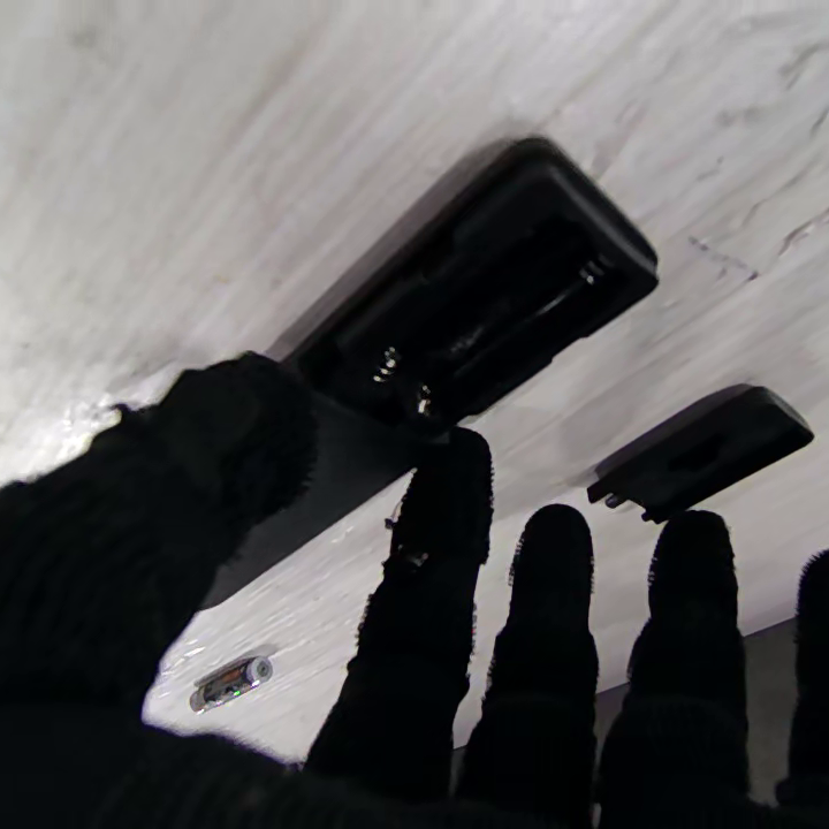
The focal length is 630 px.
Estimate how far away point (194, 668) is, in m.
0.25
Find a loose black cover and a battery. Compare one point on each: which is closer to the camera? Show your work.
Loose black cover: pixel (699, 449), depth ≈ 17.7 cm
Battery: pixel (230, 679), depth ≈ 25.4 cm
Depths: 17.7 < 25.4
Closer: loose black cover
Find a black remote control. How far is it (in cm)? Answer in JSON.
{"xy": [472, 310], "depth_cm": 10.6}
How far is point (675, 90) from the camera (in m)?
0.09
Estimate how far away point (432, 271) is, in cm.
9.9
